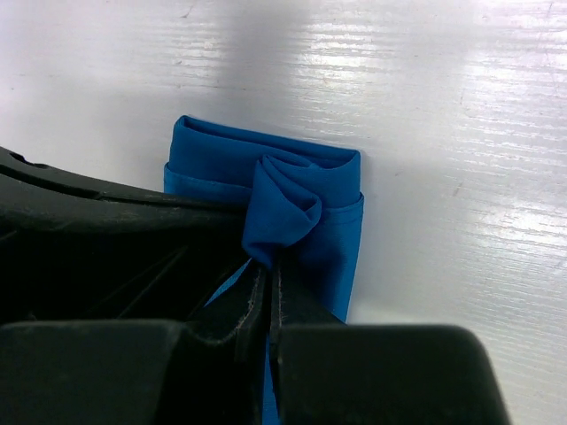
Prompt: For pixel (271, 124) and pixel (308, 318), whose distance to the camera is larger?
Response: Pixel (271, 124) sits farther back.

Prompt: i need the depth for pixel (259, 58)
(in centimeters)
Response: Its depth is about 12.7 cm.

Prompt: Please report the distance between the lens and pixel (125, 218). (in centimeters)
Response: Maybe 9.6 cm.

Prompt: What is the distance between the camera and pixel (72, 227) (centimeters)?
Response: That's 8.6 cm.

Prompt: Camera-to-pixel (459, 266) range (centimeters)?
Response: The depth is 12.8 cm.

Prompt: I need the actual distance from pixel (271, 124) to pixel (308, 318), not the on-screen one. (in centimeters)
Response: approx 8.0 cm

